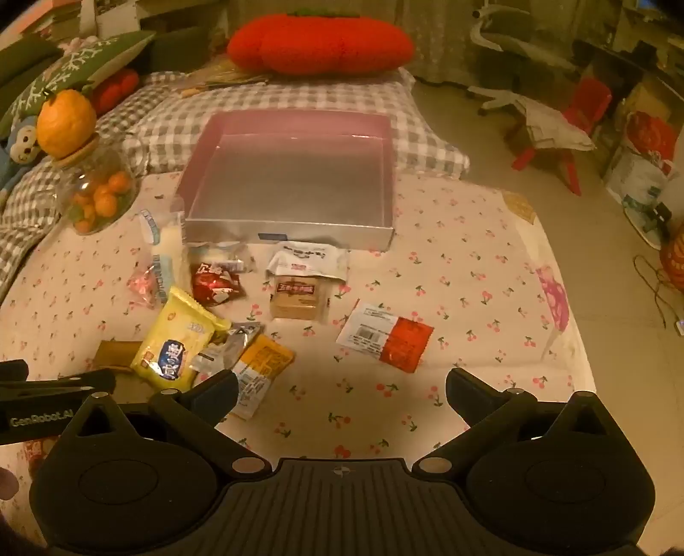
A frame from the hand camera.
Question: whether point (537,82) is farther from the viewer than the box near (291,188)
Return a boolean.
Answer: True

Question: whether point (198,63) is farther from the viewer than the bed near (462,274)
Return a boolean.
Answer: True

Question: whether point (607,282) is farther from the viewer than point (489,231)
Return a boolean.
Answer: True

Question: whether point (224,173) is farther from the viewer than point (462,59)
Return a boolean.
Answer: False

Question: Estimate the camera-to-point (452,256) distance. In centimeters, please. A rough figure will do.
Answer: 35 cm

